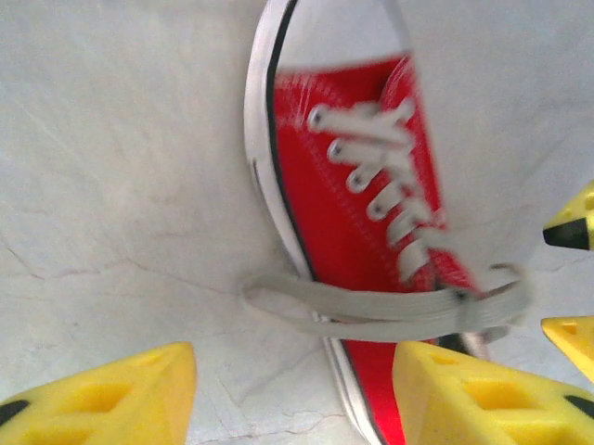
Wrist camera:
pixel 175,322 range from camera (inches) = 6.6
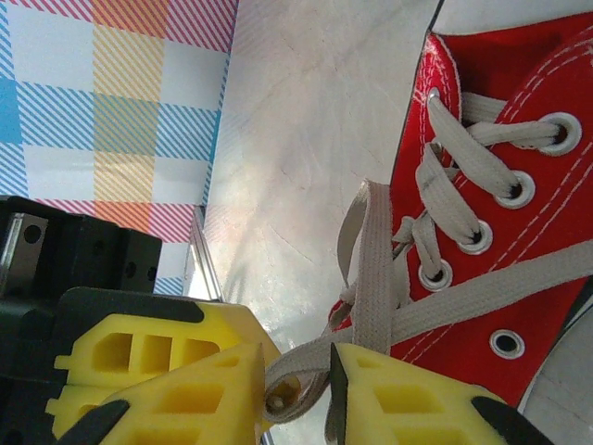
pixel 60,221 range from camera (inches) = 5.0
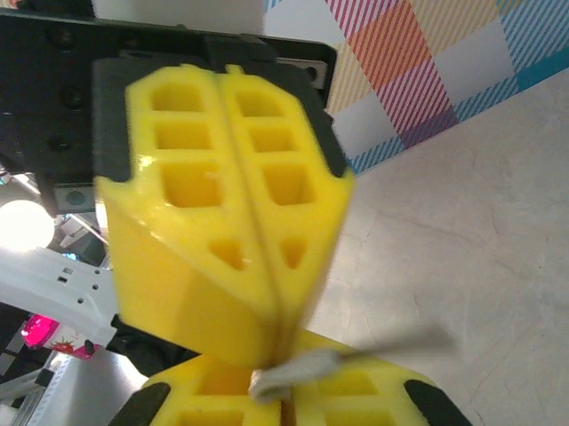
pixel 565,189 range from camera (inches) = 12.7
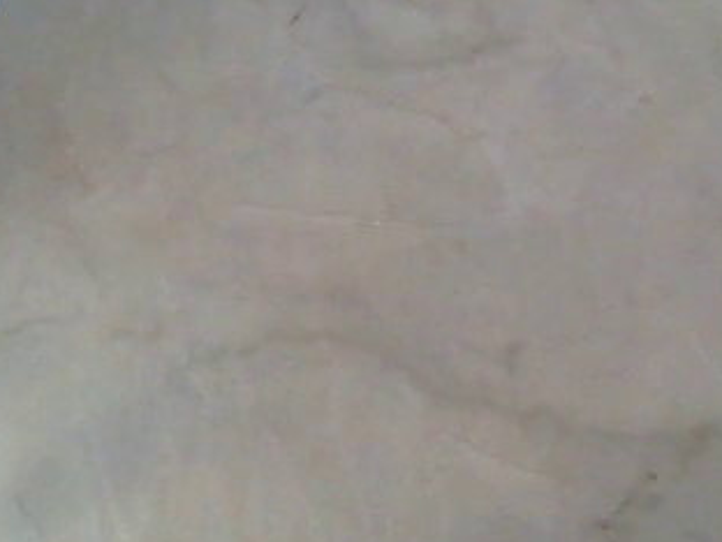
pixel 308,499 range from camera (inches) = 11.9
